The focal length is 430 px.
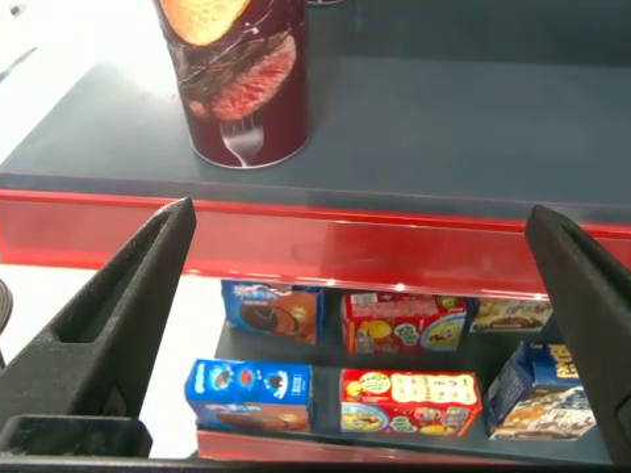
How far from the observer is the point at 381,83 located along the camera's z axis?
277mm

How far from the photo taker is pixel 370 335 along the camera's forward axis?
57.6 centimetres

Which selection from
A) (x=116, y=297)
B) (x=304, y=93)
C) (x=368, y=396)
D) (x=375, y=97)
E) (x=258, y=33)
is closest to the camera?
(x=116, y=297)

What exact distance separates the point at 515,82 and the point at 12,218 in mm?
308

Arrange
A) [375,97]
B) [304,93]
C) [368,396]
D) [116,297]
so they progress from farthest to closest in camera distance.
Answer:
1. [368,396]
2. [375,97]
3. [304,93]
4. [116,297]

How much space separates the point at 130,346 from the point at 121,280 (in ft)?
0.05

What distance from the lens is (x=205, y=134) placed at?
0.22 metres

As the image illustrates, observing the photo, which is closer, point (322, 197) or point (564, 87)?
point (322, 197)

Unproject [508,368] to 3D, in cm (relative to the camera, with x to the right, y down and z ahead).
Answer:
(21.3, 14.6, 46.6)

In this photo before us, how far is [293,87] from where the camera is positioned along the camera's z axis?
0.21 m

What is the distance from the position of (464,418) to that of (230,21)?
1.576ft

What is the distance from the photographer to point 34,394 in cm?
6.8

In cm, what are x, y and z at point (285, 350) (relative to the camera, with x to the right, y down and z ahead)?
(-4.1, 16.2, 61.1)

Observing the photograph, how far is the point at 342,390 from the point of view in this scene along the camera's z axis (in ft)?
1.60

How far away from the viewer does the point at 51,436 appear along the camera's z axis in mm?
62

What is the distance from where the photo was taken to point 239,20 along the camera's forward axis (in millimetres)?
175

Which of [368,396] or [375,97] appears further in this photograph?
[368,396]

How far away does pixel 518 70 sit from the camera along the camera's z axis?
283 millimetres

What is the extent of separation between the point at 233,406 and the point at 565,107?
43.8 centimetres

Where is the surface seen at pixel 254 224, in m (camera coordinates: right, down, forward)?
(-0.030, -0.006, 0.217)

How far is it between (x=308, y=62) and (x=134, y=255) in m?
0.15

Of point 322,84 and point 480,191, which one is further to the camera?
point 322,84

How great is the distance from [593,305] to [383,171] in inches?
5.56
